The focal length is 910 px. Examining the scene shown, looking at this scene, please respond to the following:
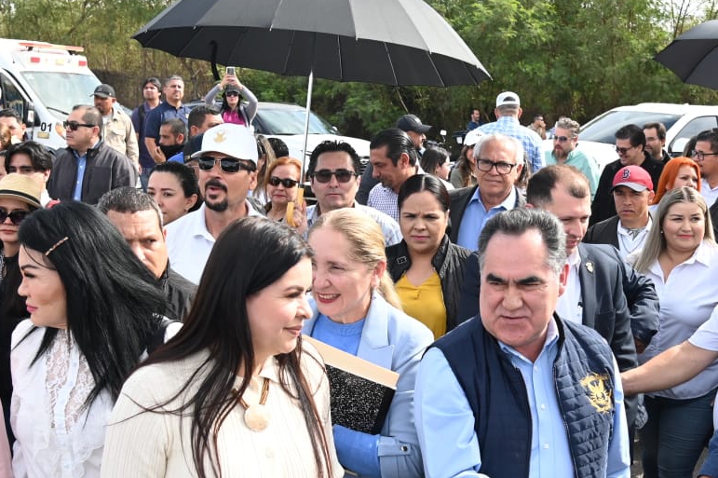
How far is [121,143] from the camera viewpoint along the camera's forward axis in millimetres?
11096

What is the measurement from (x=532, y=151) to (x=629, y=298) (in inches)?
115

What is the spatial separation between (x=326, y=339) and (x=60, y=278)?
876 millimetres

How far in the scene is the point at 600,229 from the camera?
18.0ft

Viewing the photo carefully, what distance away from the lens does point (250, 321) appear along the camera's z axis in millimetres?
2306

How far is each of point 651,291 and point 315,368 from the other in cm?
243

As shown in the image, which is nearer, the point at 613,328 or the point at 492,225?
the point at 492,225

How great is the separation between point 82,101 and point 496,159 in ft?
34.8

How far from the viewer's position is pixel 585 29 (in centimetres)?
2501

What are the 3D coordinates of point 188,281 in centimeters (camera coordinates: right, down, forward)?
(-75, 19, 402)

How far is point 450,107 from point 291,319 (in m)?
24.0

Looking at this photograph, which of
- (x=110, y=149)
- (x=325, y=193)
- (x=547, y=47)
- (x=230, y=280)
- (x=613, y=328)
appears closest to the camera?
(x=230, y=280)

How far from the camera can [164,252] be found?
400cm

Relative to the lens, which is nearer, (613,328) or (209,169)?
(613,328)

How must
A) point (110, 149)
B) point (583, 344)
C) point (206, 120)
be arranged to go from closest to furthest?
1. point (583, 344)
2. point (110, 149)
3. point (206, 120)

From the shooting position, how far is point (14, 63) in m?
13.7

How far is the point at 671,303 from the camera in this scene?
458 cm

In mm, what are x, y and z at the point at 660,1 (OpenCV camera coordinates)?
(8347, -6520, 25599)

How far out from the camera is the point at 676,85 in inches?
959

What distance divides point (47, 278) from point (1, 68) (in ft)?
39.0

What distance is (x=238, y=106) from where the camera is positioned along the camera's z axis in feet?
36.7

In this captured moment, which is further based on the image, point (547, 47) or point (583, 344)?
point (547, 47)

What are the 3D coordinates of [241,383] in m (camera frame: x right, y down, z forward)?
(-0.30, 0.37, 2.28)
